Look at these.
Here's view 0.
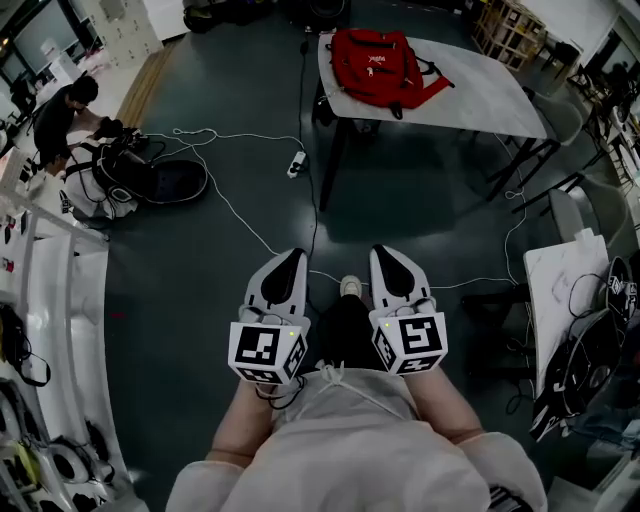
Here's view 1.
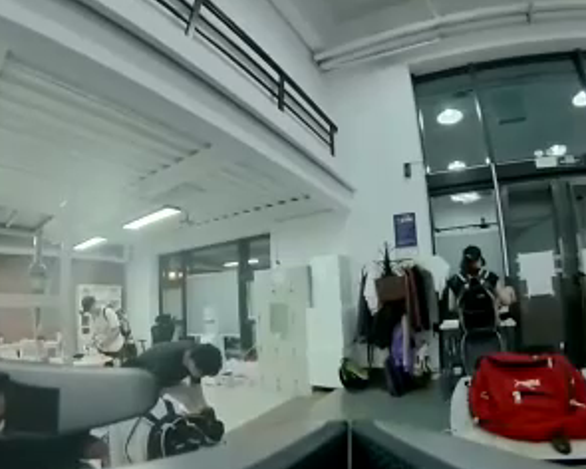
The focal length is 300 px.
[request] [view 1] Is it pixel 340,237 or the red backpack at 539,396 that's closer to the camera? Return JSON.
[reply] {"result": "red backpack at 539,396"}
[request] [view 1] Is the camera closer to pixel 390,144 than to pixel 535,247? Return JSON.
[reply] {"result": false}
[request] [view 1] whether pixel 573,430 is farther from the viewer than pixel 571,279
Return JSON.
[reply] {"result": false}
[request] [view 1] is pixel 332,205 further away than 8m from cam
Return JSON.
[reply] {"result": false}
